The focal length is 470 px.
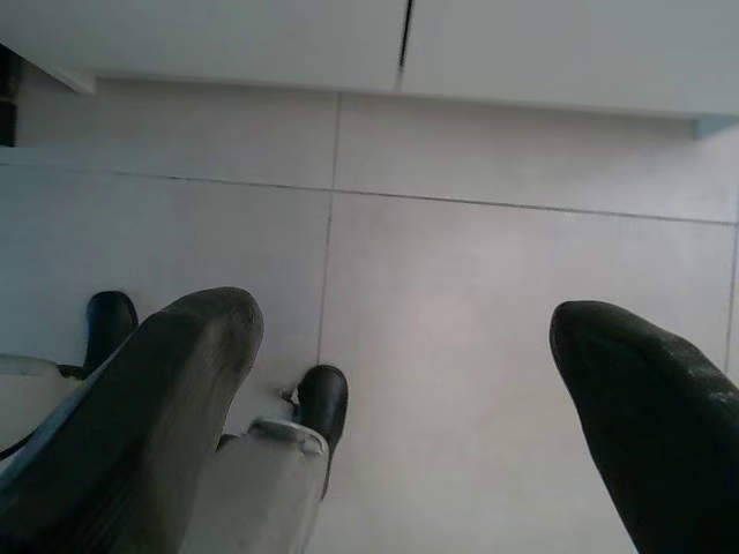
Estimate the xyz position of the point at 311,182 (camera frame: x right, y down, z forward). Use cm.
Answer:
(-8.1, -12.3, 64.8)

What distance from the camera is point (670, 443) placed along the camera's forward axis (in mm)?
67

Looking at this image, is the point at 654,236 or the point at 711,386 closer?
the point at 711,386

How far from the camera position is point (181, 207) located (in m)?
0.646

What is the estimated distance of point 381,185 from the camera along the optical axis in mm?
646

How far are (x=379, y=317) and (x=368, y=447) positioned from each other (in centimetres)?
18.0

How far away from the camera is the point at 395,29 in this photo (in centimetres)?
47.6

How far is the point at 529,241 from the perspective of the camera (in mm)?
654

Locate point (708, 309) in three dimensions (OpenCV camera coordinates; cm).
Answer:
(48.6, 5.5, 66.8)

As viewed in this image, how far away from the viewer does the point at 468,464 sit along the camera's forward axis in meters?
0.655

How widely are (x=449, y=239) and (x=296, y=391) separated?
29.9 centimetres

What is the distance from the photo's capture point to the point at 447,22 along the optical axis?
0.457 meters

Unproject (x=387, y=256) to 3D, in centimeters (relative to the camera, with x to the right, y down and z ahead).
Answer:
(2.4, -2.0, 64.7)

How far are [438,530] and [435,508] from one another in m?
0.032

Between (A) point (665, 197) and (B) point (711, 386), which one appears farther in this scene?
(A) point (665, 197)

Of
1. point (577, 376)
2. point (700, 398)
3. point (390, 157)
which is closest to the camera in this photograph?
point (700, 398)

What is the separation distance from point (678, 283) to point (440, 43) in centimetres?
47.9

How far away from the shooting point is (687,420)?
6.4 centimetres

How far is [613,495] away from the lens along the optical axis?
81 mm

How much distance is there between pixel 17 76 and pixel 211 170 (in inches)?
12.13

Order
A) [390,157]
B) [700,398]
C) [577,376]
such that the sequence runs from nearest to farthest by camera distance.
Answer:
[700,398] < [577,376] < [390,157]

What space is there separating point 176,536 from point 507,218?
63.4cm
